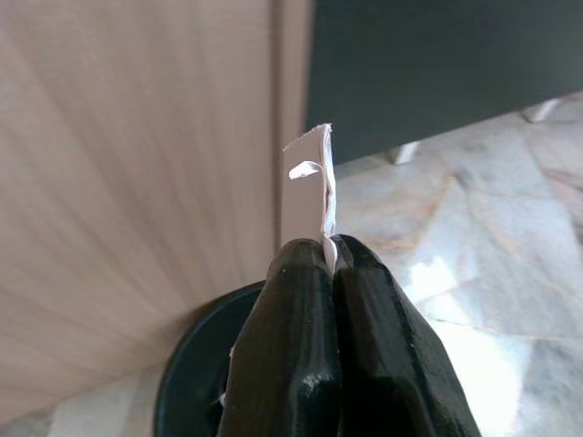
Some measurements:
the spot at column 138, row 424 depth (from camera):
64 centimetres.
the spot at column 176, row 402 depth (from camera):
44 centimetres.
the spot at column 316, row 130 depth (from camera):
14 centimetres.
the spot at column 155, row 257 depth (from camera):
32 centimetres.
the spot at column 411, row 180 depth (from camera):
88 centimetres.
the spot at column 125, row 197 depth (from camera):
24 centimetres.
